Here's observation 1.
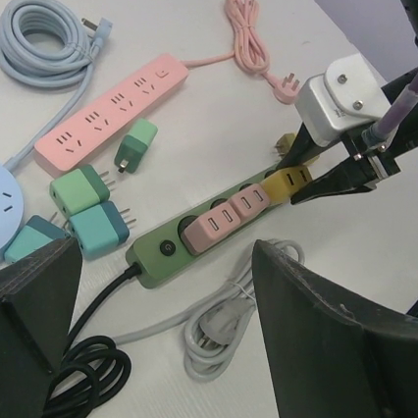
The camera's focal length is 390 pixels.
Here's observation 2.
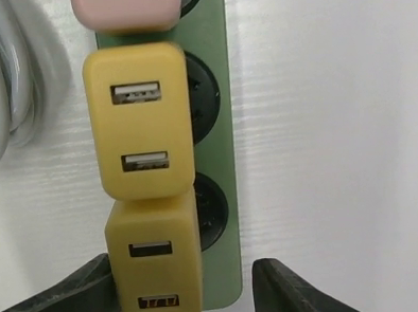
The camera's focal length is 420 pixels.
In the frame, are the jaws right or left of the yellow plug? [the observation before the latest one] left
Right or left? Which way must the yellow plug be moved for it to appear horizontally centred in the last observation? right
